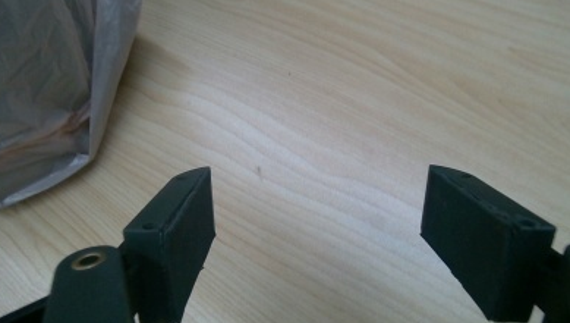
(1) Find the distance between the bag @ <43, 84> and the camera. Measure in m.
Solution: The estimated depth of the bag @ <43, 84> from the camera is 0.184m.
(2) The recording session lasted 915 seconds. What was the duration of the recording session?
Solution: The recording session lasted 915 seconds.
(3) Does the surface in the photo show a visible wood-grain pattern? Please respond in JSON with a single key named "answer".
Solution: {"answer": "yes"}
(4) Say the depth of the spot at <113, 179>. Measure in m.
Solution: The spot at <113, 179> lies at roughly 0.200m from the camera.
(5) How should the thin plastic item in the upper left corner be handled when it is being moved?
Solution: It should be gripped gently and lifted slowly so that the thin plastic does not tear.
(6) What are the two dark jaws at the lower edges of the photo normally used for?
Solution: They are normally used for grasping and holding objects.
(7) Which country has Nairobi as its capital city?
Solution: Nairobi is the capital city of Kenya.
